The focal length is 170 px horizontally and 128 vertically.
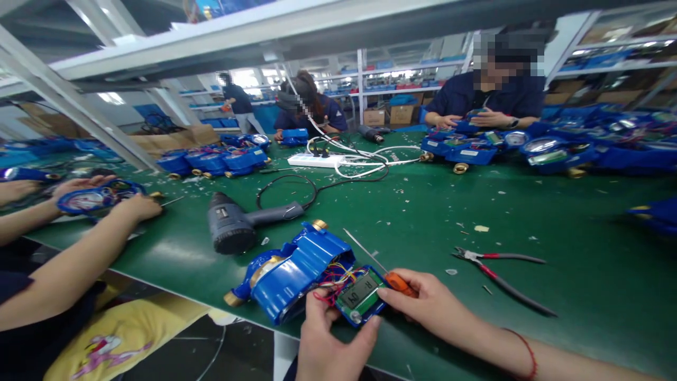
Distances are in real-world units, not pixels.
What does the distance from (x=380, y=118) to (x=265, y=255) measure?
465.4 cm

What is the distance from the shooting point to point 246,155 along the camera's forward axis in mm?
624

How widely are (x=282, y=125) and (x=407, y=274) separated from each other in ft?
4.437

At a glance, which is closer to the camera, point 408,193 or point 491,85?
point 408,193

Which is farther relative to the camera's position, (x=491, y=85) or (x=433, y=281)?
(x=491, y=85)

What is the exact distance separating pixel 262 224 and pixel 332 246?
0.773ft

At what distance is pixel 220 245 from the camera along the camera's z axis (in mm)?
298

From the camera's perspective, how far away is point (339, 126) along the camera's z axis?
1.137 m

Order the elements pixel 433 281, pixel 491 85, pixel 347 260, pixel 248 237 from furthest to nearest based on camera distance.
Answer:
pixel 491 85 > pixel 248 237 > pixel 347 260 > pixel 433 281

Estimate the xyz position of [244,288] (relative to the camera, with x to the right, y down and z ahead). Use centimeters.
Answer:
(-13.9, 18.1, 24.0)

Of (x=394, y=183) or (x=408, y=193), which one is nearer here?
(x=408, y=193)

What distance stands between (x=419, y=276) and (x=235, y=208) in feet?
1.298

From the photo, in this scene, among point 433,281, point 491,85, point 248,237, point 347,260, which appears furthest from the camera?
point 491,85

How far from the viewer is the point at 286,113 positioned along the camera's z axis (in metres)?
1.129

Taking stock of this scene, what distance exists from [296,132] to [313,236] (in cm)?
87.6

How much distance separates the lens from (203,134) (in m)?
0.817

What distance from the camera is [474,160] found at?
504mm

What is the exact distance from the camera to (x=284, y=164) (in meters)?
0.754

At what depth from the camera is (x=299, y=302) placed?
0.663 ft

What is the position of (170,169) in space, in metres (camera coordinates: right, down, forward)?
(-0.710, -0.127, 0.699)

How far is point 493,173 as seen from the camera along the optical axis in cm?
52.9

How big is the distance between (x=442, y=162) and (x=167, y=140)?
1107mm

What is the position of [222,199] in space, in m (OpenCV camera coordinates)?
(-0.309, 0.024, 0.435)
